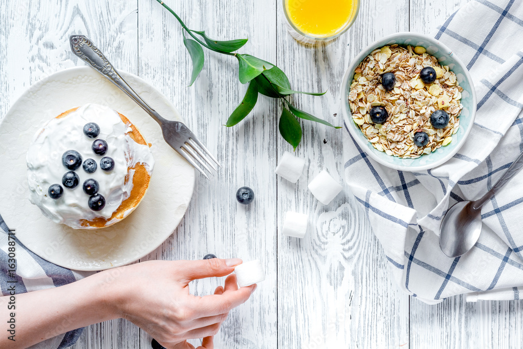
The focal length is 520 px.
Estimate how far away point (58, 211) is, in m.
0.459
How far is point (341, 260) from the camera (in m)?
0.542
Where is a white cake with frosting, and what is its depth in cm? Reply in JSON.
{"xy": [104, 180], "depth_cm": 45.4}
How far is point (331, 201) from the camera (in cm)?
54.0
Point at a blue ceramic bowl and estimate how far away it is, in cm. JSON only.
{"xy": [463, 117], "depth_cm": 49.9}
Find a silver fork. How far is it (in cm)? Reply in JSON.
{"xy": [167, 126], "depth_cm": 50.3}
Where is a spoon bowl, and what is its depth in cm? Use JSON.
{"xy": [459, 228], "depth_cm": 52.0}
